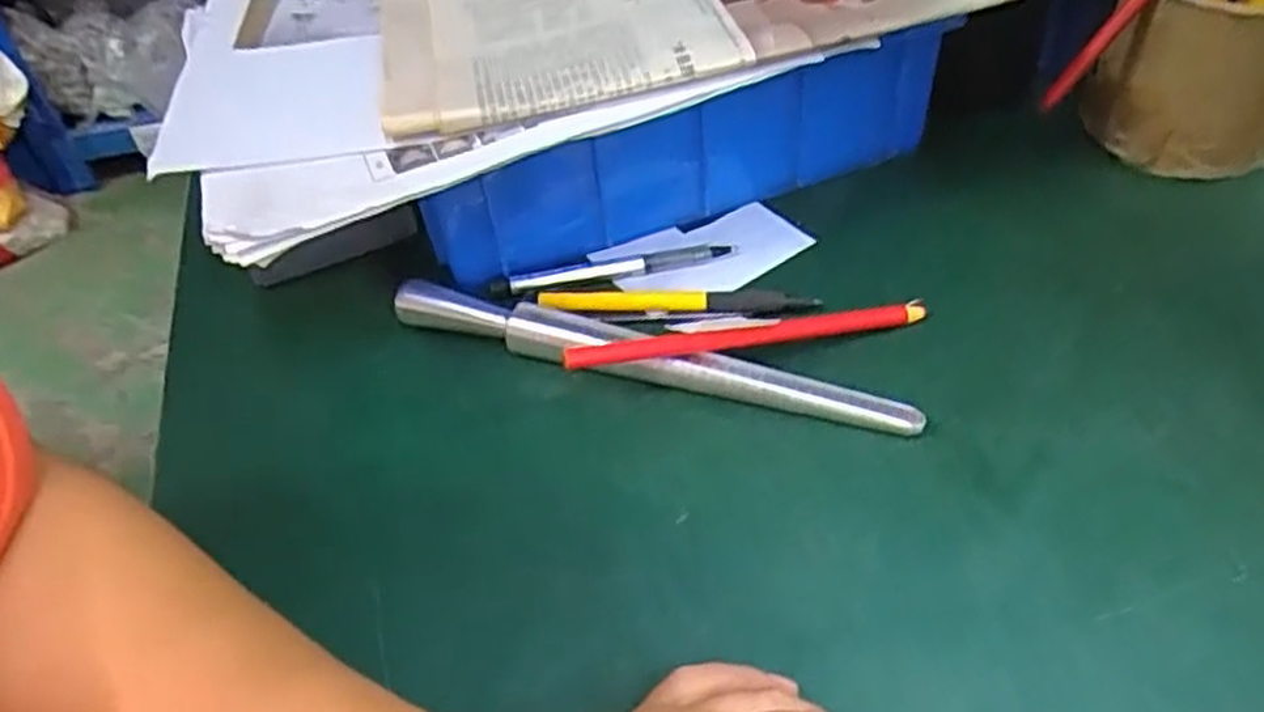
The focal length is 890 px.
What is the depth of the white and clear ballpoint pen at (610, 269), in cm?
45.1
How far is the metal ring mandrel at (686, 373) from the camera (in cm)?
39.8
